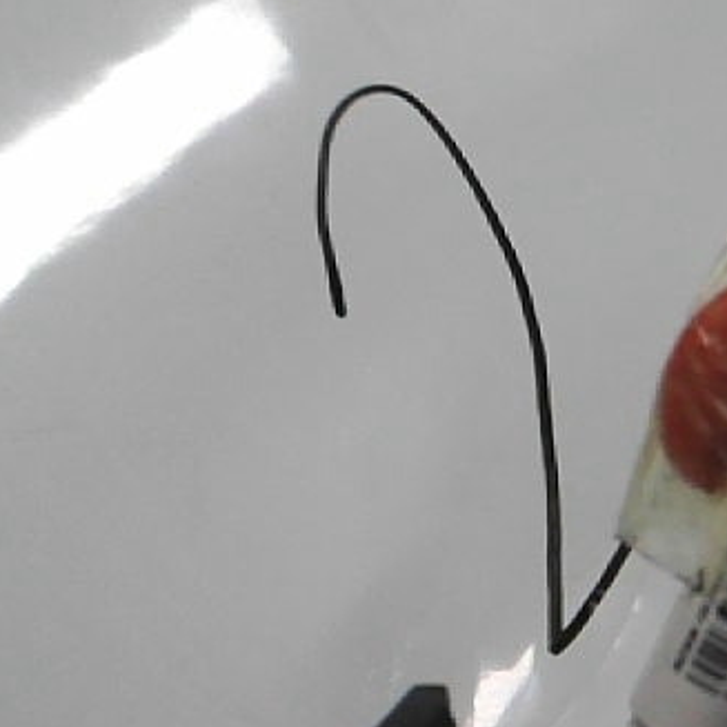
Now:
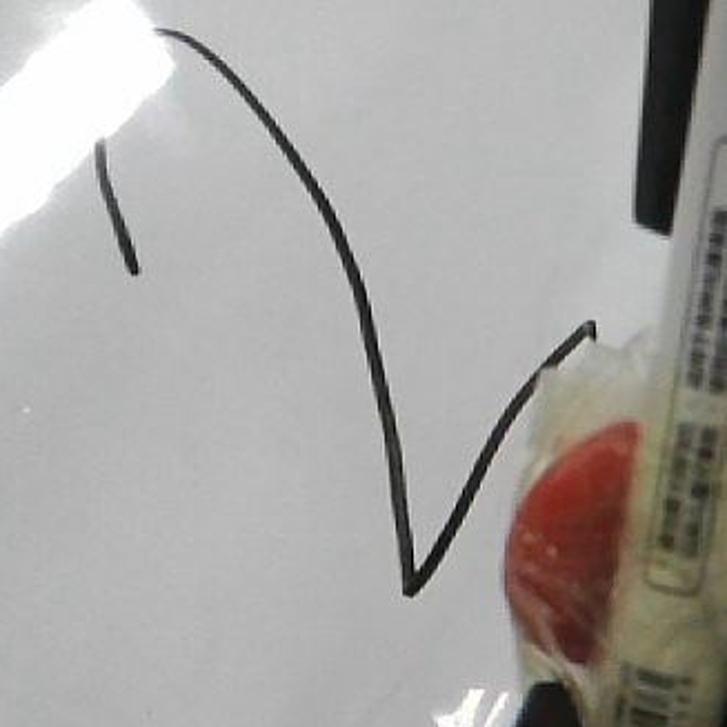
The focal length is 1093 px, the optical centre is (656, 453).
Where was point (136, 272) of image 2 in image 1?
[342, 314]
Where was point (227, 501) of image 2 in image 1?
[401, 540]
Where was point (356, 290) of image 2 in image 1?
[535, 352]
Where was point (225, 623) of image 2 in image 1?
[387, 658]
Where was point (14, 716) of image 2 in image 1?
[193, 723]
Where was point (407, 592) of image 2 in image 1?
[552, 649]
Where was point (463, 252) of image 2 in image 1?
[635, 325]
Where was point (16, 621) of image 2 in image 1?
[204, 632]
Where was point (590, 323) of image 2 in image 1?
out of view
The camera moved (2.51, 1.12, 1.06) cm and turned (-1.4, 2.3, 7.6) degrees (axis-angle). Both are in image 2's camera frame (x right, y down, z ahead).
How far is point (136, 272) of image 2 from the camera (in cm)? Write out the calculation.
Same point in image 1: (342, 314)
Lens distortion: small
With the camera's turn undone = (342, 314) rotated by (1.4, -2.3, -7.6) degrees = (275, 331)
Disparity in x = 275 - 136 = 139 px
Pixels from centre = 275 - 656 = -381 px
Depth = (focal length · move right - pixels from centre · move ahead) / disparity = (1093 · 2.51 - (-381) · 1.06) / 139 = (2743.43 - (-403.86)) / 139 = 3147.29 / 139 = 22.6 cm
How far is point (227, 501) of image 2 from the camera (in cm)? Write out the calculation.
Same point in image 1: (401, 540)
Lens distortion: small
With the camera's turn undone = (401, 540) rotated by (1.4, -2.3, -7.6) degrees = (367, 550)
Disparity in x = 367 - 227 = 140 px
Pixels from centre = 367 - 656 = -289 px
Depth = (focal length · move right - pixels from centre · move ahead) / disparity = (1093 · 2.51 - (-289) · 1.06) / 140 = (2743.43 - (-306.34)) / 140 = 3049.77 / 140 = 21.8 cm
